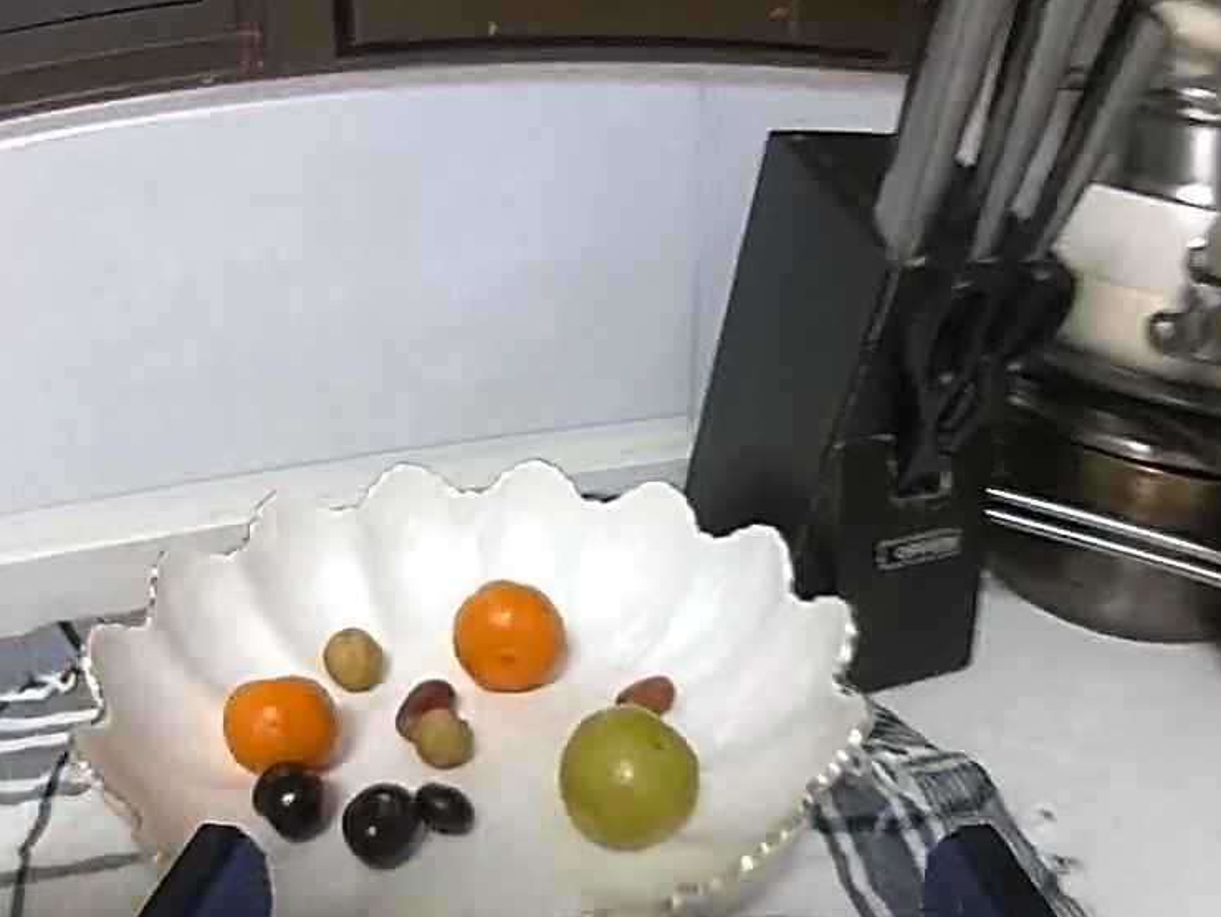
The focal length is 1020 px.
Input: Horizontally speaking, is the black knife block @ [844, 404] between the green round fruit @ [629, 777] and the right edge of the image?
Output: yes
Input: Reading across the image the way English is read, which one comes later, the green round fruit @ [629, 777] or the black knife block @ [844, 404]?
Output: the black knife block
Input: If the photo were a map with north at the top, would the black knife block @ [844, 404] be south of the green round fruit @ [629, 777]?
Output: no
